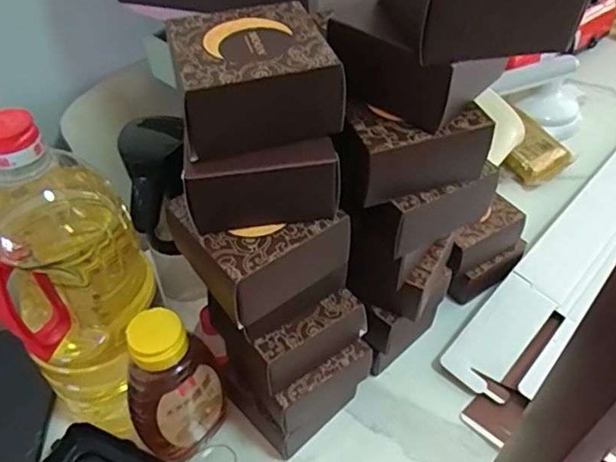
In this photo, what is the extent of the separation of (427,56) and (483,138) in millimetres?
78

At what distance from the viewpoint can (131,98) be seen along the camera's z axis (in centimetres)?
73.1

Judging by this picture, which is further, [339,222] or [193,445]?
[193,445]

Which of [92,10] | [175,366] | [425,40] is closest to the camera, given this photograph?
[425,40]

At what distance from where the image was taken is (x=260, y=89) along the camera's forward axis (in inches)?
11.54

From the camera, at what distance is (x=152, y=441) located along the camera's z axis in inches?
17.00

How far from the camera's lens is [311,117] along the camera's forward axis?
31.6 cm

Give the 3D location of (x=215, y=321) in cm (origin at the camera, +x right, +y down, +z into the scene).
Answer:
(-7.8, 7.6, 46.1)

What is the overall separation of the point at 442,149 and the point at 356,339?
6.81 inches

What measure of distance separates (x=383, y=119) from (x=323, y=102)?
0.049 m

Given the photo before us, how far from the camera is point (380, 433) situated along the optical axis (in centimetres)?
48.2

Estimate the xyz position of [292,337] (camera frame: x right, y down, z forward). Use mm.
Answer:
(-11, 75, 391)

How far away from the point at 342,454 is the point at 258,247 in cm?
24.0

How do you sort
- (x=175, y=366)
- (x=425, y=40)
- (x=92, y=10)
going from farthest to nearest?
1. (x=92, y=10)
2. (x=175, y=366)
3. (x=425, y=40)

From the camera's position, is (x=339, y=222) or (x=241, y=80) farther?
(x=339, y=222)

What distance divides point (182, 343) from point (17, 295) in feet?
0.494

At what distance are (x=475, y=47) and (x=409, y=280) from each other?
7.49 inches

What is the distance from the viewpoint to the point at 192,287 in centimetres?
53.0

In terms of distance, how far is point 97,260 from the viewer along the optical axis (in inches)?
15.84

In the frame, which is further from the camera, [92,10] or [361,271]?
[92,10]

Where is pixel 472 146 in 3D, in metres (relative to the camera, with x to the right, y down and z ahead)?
(0.104, -0.054, 0.346)

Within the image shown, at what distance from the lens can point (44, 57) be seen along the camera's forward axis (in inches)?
30.33

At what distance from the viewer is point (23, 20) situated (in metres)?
0.673
